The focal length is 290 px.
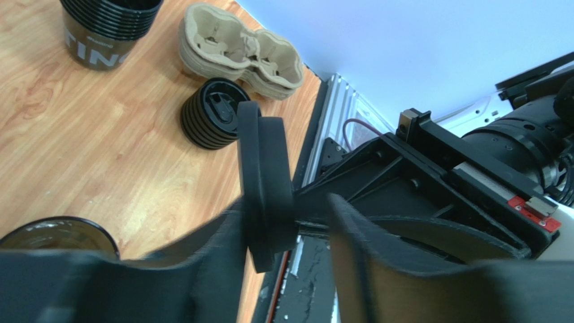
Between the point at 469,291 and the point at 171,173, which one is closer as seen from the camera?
the point at 469,291

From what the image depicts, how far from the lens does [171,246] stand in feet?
0.26

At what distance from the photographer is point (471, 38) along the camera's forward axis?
0.60 metres

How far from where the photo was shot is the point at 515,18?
0.55 meters

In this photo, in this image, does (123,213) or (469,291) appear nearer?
(469,291)

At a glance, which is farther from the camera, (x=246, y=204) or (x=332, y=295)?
(x=332, y=295)

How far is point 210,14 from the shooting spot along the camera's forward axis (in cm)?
43.9

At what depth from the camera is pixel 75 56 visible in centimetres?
34.9

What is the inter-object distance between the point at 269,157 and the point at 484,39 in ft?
2.19

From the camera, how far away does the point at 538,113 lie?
0.619 feet

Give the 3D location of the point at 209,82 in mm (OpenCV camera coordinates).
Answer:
(-111, -111, 393)

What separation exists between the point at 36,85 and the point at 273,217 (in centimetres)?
36.9

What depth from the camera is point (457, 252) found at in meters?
0.14

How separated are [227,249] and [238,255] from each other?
2.1 cm

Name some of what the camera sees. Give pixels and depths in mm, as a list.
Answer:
- brown carrier [243, 50]: 461 mm

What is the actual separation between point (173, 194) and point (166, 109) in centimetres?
12.7

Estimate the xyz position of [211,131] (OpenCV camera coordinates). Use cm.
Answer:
(-10.5, -4.4, 38.8)

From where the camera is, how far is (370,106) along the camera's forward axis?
0.79 metres
